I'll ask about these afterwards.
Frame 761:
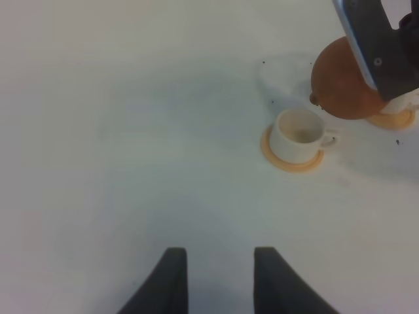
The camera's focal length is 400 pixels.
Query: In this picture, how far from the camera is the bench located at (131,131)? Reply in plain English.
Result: The estimated depth of the bench located at (131,131) from the camera is 48.6 cm.
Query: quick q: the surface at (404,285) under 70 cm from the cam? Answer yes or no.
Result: Yes.
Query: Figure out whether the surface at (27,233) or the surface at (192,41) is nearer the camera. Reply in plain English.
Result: Of the surface at (192,41) and the surface at (27,233), the camera is closer to the surface at (27,233).
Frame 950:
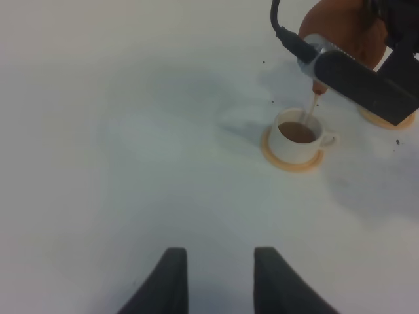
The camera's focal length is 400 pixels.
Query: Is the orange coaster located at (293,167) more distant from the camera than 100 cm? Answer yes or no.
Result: No.
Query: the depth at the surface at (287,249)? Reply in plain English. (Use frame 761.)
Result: The distance from the camera to the surface at (287,249) comes out to 39.5 cm.
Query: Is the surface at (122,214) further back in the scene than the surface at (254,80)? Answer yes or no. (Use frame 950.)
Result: No.
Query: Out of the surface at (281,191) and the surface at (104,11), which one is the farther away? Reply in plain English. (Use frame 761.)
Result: Of the surface at (281,191) and the surface at (104,11), the one with the larger depth is the surface at (104,11).
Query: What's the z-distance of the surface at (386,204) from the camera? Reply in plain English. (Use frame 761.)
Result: From the lens, the surface at (386,204) is about 43.2 cm away.
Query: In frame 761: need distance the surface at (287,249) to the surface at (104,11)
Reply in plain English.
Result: Straight-line distance, the surface at (287,249) to the surface at (104,11): 46.1 cm.
